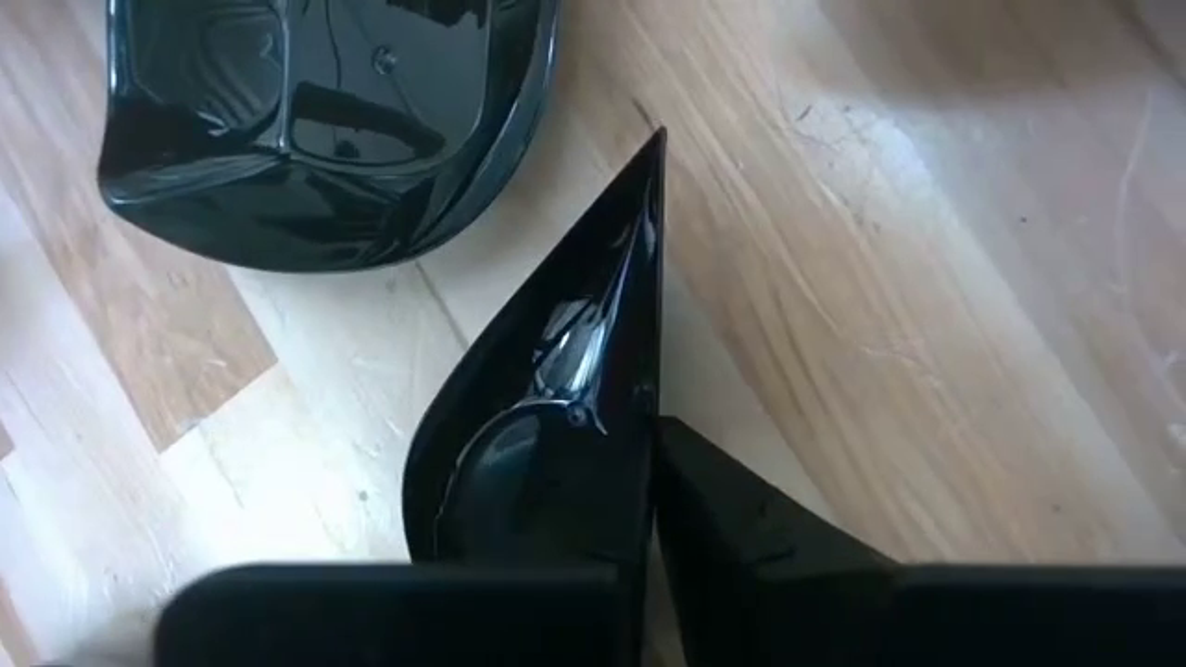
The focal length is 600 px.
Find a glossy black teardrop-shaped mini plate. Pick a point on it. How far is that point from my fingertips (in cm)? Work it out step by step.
Where the fingertips would meet: at (651, 438), depth ≈ 10.9 cm
Glossy black teardrop-shaped mini plate: at (323, 119), depth ≈ 12.3 cm
Ahead = object depth - fingertip depth = 12.3 - 10.9 = 1.4 cm
Right of the fingertips ≈ -6.6 cm
Down from the fingertips ≈ -6.3 cm
Total distance = √(ahead² + right² + down²) = √(1.4² + (-6.6)² + (-6.3)²) = 9.2 cm
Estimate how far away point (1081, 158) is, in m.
0.093
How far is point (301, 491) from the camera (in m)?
0.139
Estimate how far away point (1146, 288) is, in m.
0.093
